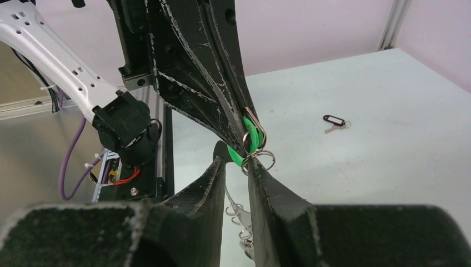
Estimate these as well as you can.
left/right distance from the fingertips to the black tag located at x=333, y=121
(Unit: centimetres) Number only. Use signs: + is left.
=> -21.3
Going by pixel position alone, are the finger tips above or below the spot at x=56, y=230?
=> Above
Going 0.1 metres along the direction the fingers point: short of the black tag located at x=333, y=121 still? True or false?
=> True
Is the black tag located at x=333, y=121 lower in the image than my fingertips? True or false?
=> False
